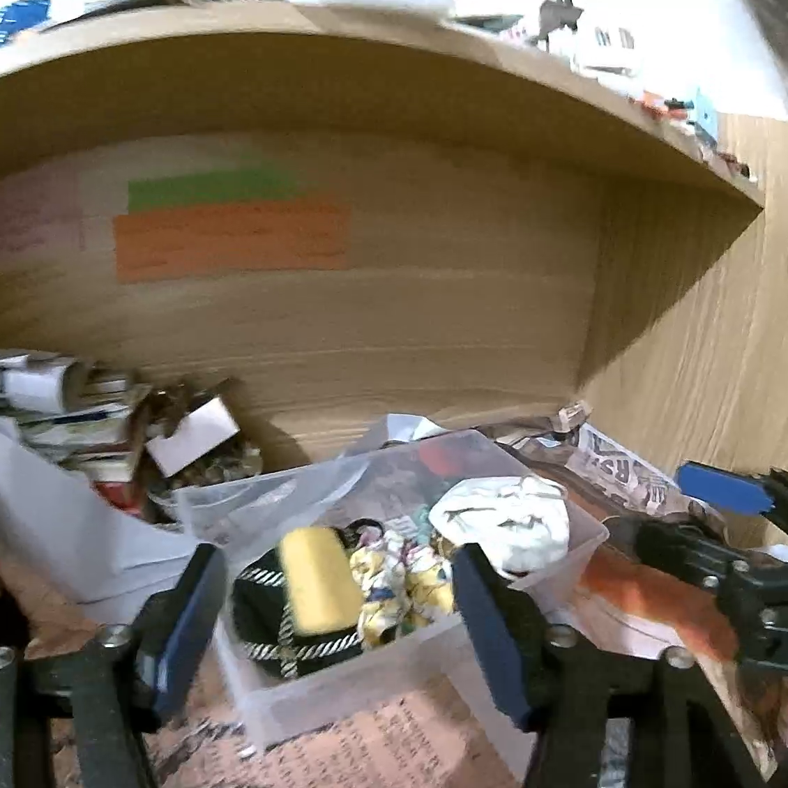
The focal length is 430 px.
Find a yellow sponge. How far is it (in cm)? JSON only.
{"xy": [326, 600], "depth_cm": 22.6}
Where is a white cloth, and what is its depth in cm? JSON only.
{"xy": [516, 519], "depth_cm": 24.2}
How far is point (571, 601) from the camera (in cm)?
28.2
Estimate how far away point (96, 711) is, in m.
0.053
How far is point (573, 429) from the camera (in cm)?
50.6
